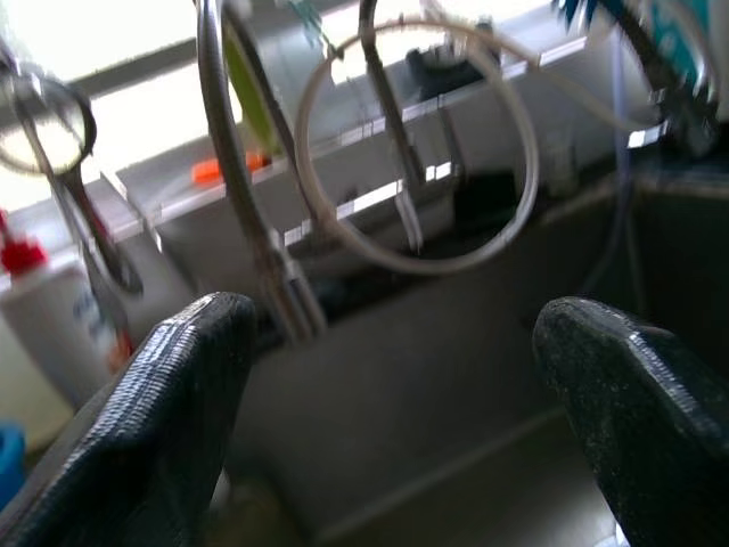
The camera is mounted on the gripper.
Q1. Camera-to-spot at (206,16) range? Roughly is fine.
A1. roughly 24 cm

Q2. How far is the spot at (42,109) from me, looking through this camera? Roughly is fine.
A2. roughly 37 cm

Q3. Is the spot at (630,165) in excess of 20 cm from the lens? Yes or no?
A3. yes

